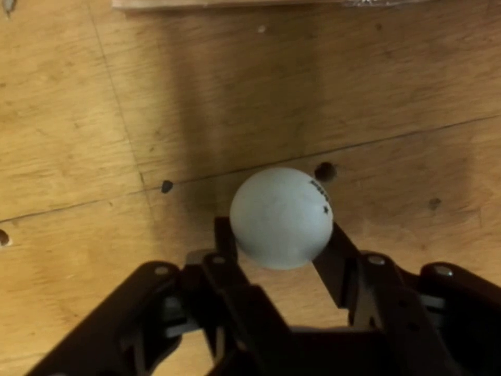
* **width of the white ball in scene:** 0.04 m
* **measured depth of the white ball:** 0.14 m
